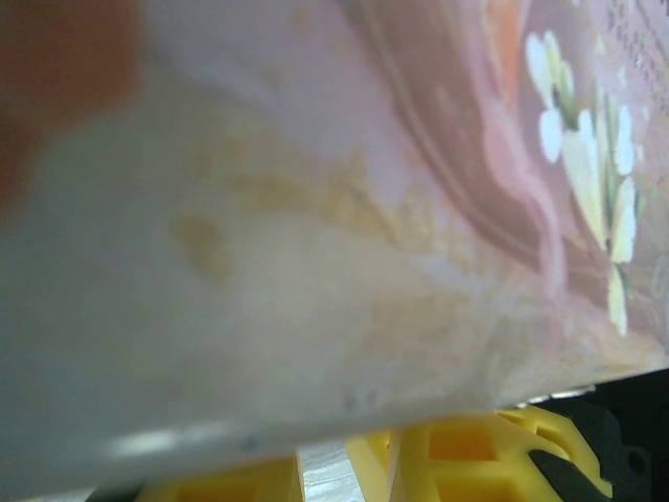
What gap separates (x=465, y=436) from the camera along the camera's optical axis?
6.7 centimetres

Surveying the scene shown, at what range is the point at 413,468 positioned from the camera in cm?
5.9

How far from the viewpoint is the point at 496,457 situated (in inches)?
2.38

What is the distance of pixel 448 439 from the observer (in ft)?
0.224

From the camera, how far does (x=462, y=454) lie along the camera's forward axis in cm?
6.5

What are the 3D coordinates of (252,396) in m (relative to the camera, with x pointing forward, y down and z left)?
(0.046, 0.016, 0.009)

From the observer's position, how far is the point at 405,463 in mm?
60

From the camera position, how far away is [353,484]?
184mm

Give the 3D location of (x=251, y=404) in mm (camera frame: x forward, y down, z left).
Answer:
(46, 17, 9)

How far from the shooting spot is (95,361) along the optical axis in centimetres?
3.7

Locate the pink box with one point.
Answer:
[366,209]
